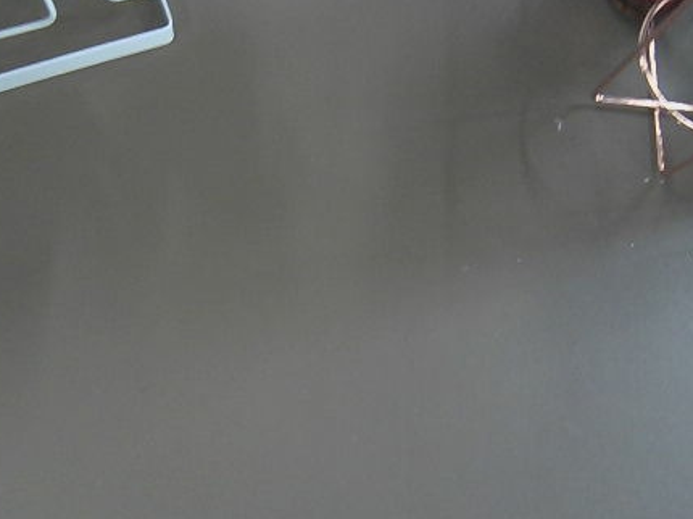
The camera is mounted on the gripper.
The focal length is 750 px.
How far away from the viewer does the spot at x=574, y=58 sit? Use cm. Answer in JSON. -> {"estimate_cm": 48.1}
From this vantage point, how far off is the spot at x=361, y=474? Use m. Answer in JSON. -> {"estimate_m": 0.387}
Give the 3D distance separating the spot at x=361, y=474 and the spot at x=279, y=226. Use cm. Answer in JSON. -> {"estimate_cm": 14.0}
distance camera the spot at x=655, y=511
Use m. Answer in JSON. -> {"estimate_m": 0.411}
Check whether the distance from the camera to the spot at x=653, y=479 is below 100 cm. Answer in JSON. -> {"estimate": true}
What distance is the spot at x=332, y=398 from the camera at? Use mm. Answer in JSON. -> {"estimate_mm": 395}
